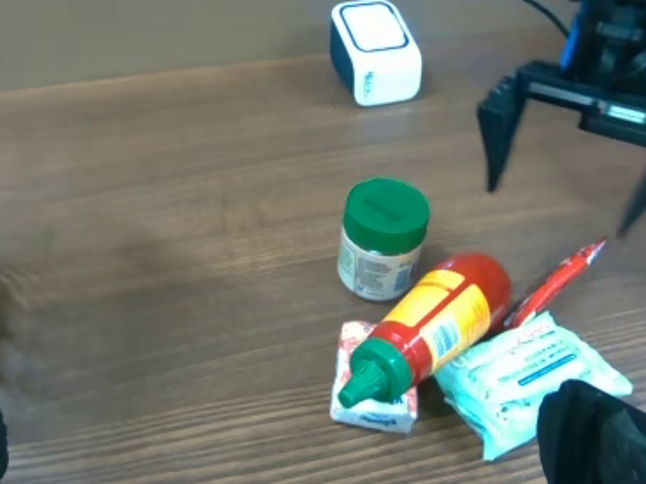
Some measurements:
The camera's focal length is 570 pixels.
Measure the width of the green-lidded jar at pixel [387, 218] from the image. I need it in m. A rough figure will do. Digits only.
0.06
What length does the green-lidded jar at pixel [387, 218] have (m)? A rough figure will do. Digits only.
0.10
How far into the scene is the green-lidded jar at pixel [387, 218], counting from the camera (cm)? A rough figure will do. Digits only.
44
